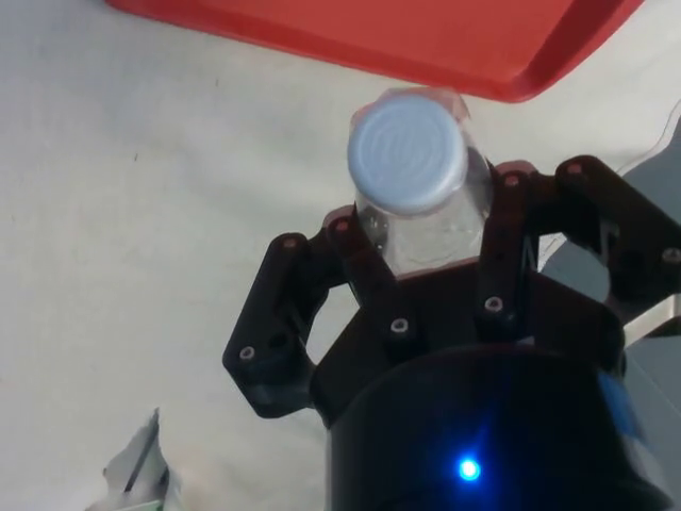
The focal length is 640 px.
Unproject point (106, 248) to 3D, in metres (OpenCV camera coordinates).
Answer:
(-0.160, -0.013, 0.442)

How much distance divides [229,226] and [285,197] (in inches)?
1.85

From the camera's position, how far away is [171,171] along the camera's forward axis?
419 mm

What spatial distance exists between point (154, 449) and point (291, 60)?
453 millimetres

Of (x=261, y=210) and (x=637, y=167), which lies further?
(x=637, y=167)

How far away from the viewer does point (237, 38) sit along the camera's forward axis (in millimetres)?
363

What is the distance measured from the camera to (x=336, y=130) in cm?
45.9

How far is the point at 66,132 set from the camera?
364 mm

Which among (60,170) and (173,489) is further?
(173,489)

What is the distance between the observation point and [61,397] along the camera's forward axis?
541mm

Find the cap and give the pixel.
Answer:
[408, 155]

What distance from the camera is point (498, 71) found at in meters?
0.494

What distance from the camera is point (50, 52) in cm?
32.8

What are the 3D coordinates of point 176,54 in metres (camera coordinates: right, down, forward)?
(-0.092, -0.117, 0.360)

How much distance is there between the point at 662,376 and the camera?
1.306 meters

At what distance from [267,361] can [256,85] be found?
27.7cm

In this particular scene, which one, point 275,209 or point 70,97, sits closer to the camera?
point 70,97

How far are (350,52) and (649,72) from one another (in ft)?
1.057
